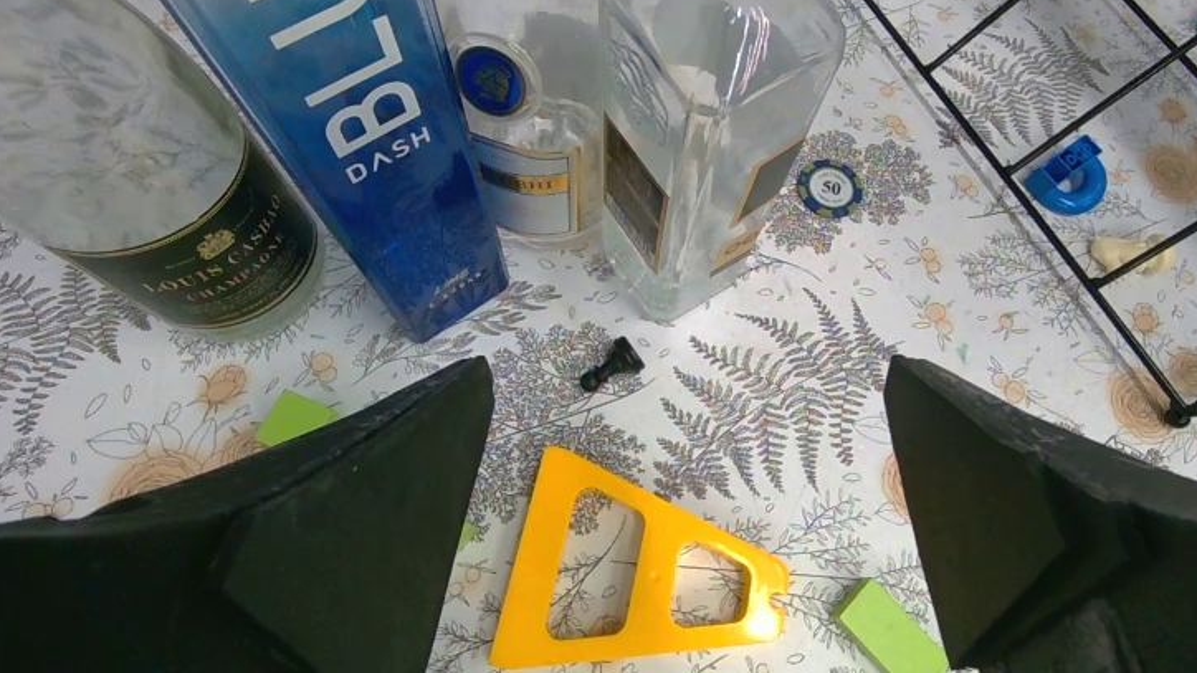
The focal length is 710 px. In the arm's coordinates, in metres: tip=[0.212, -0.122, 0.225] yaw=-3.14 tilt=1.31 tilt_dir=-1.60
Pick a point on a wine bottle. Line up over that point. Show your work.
Wine bottle: at (136, 184)
Where the gripper would land: (637, 504)
Error right in the image ≈ -0.179 m
Error up in the image ≈ 0.083 m
Image right, in the arm's axes = (cos(yaw), sin(yaw)) = (cos(-3.14), sin(-3.14)) = (-1.000, -0.002)
Image up, in the arm's axes = (-sin(yaw), cos(yaw)) = (0.002, -1.000)
Move = error right × image right + error up × image up = -0.179 × (-1.000, -0.002) + 0.083 × (0.002, -1.000) = (0.179, -0.083) m
Goal = tip + move = (0.212, -0.122) + (0.179, -0.083) = (0.391, -0.205) m
Length of the move = √(0.179² + (-0.083)²) = 0.197 m
Already lined up (within 0.02 m)? 0.197 ≥ 0.02, so no
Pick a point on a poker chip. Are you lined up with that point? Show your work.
Poker chip: at (827, 184)
Where the gripper would land: (637, 504)
Error right in the image ≈ 0.107 m
Error up in the image ≈ 0.191 m
Image right, in the arm's axes = (cos(yaw), sin(yaw)) = (cos(-3.14), sin(-3.14)) = (-1.000, -0.002)
Image up, in the arm's axes = (-sin(yaw), cos(yaw)) = (0.002, -1.000)
Move = error right × image right + error up × image up = 0.107 × (-1.000, -0.002) + 0.191 × (0.002, -1.000) = (-0.107, -0.191) m
Goal = tip + move = (0.212, -0.122) + (-0.107, -0.191) = (0.105, -0.313) m
Length of the move = √((-0.107)² + (-0.191)²) = 0.219 m
Lined up (within 0.02 m)? 0.219 ≥ 0.02, so no
